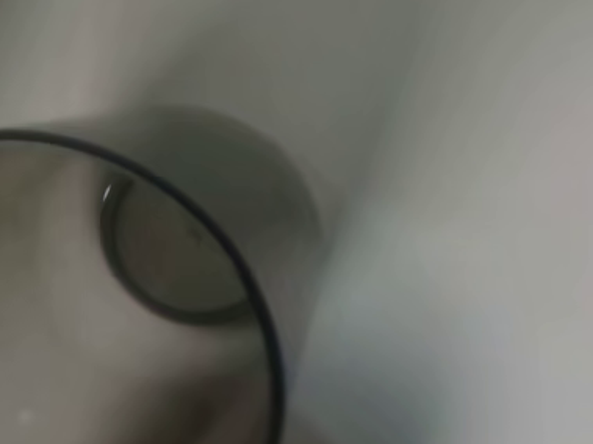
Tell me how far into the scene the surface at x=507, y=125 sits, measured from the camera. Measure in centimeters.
Around 21.5 centimeters.
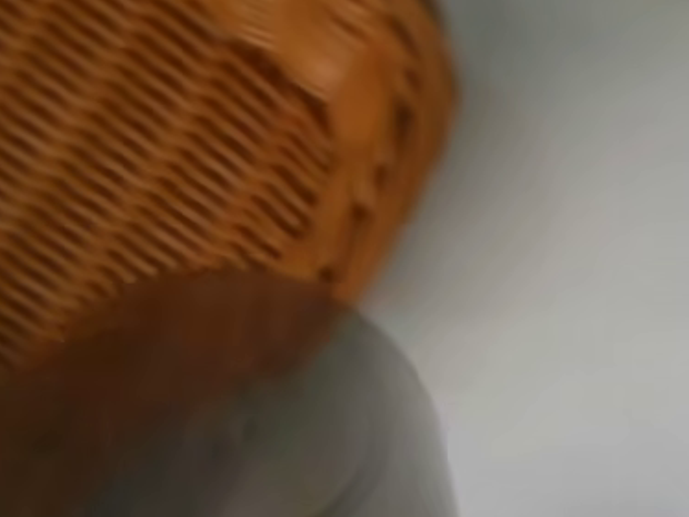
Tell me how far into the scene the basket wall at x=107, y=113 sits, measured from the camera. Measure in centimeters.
Around 31.5 centimeters.
